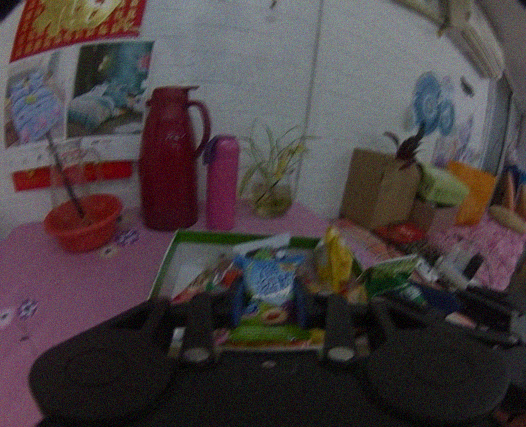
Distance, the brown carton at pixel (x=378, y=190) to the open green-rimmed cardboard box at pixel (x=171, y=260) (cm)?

about 64.2 centimetres

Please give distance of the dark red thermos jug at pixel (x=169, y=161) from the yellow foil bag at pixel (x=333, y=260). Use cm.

about 35.7 centimetres

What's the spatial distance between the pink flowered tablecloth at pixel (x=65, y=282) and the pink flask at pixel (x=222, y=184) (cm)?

about 35.5 centimetres

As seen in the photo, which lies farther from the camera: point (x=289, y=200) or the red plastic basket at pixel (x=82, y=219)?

point (x=289, y=200)

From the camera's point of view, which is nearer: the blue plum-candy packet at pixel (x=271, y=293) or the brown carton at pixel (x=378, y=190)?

the blue plum-candy packet

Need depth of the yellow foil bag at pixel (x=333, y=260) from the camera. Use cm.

about 31.5 centimetres

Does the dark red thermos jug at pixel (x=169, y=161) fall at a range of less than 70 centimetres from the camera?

yes

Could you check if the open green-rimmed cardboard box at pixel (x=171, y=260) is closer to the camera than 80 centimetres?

yes

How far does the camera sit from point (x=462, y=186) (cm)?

about 82.1 centimetres

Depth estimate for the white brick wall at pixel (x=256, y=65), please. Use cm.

about 52.8 centimetres

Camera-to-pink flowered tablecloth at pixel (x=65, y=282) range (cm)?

about 29.8 centimetres

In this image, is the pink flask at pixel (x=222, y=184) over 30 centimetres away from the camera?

yes

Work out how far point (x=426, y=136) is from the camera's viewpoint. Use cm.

about 94.4 centimetres

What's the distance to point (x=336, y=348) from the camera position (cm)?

about 6.1 centimetres

